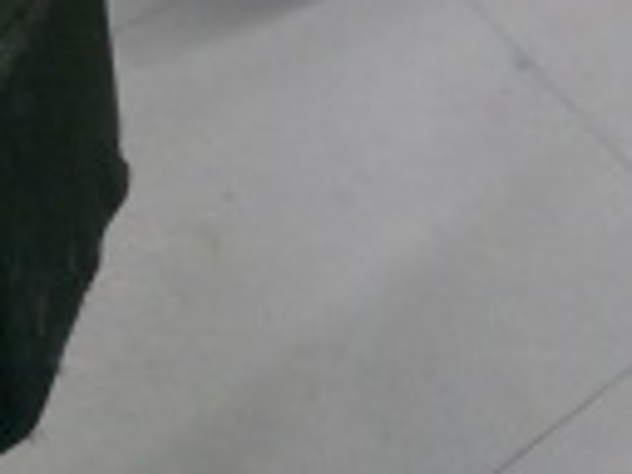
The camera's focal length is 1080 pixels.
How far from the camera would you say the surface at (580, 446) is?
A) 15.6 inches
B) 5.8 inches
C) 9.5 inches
B) 5.8 inches
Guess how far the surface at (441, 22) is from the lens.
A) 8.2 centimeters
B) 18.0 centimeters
B) 18.0 centimeters
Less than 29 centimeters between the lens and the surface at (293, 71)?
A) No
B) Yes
B) Yes
